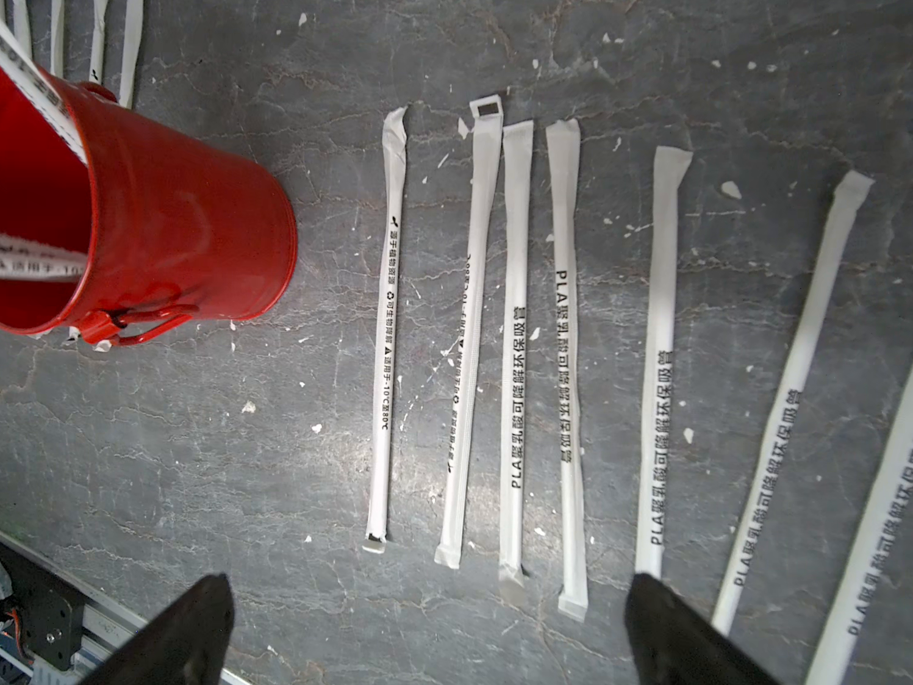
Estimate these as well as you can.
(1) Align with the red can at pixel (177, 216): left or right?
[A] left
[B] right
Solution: A
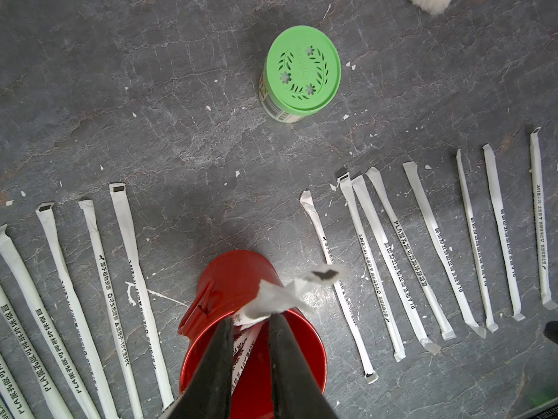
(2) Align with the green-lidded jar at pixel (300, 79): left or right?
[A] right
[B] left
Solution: A
